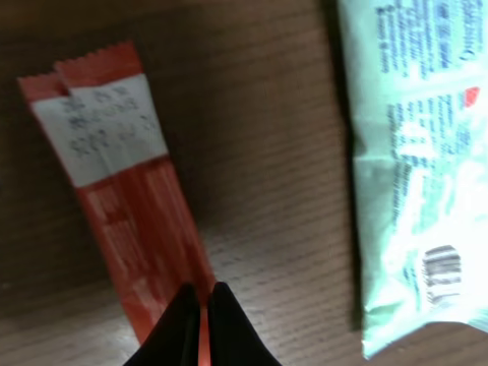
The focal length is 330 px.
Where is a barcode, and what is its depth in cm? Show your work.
Location: (443, 275)
Edges: (425, 277), (461, 274)
Apparent size = √((461 - 425)² + (277 - 274)²) = 36 px
True size ≈ 1.2 cm
Depth = focal length × true size / apparent size = 330 × 1.2 / 36 = 11.0 cm
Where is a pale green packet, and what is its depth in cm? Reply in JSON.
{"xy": [432, 69], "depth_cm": 8.7}
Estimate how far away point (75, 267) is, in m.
0.102
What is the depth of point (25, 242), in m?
0.099
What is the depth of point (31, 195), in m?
0.097
